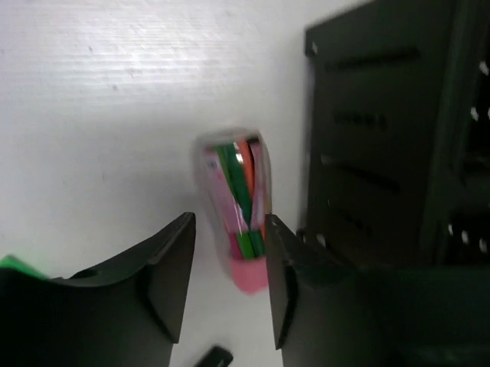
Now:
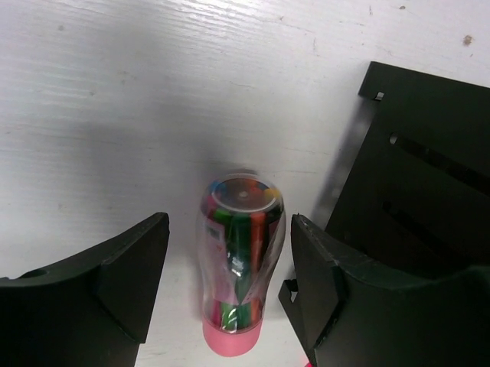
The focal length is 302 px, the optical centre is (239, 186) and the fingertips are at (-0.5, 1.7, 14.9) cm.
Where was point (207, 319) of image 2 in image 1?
[230, 258]
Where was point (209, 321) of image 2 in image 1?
[232, 258]
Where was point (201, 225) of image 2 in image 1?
[206, 165]
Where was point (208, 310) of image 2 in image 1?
[228, 248]
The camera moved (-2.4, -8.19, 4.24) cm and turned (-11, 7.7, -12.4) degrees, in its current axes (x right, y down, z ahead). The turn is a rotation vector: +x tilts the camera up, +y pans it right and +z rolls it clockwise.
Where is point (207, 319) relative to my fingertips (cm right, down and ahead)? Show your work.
Match in image 1: (230, 258)
Lens distortion: small
Corrected for the turn = (230, 258) rotated by (11, -7.7, 12.4) degrees = (181, 192)
Parallax in y = 192 - 319 = -127 px
Pixels from centre = 192 - 186 = 6 px
Depth = (focal length * move down - pixels from centre * move ahead) / parallax = (302 * (-8.19) - 6 * 4.24) / (-127) = (-2473.38 - 25.44) / (-127) = -2498.82 / (-127) = 19.7 cm
Right of the camera = (x - centre x) * depth / focal length = (207 - 239) * 19.7 / 302 = -2.1 cm
Down from the camera = (y - centre y) * depth / focal length = (319 - 186) * 19.7 / 302 = 8.7 cm
Offset = (right, down, depth) - fingertips = (-2.1, 8.7, 19.7) - (-0.5, 1.7, 14.9) = (-1.6, 7.0, 4.8) cm
Between the fingers? no
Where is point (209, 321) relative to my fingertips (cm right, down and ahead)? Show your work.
Match in image 1: (232, 258)
Lens distortion: small
Corrected for the turn = (232, 258) rotated by (11, -7.7, 12.4) degrees = (183, 192)
Parallax in y = 192 - 321 = -129 px
Pixels from centre = 192 - 186 = 6 px
Depth = (focal length * move down - pixels from centre * move ahead) / parallax = (302 * (-8.19) - 6 * 4.24) / (-129) = (-2473.38 - 25.44) / (-129) = -2498.82 / (-129) = 19.4 cm
Right of the camera = (x - centre x) * depth / focal length = (209 - 239) * 19.4 / 302 = -1.9 cm
Down from the camera = (y - centre y) * depth / focal length = (321 - 186) * 19.4 / 302 = 8.7 cm
Offset = (right, down, depth) - fingertips = (-1.9, 8.7, 19.4) - (-0.5, 1.7, 14.9) = (-1.4, 7.0, 4.5) cm
Between the fingers? no
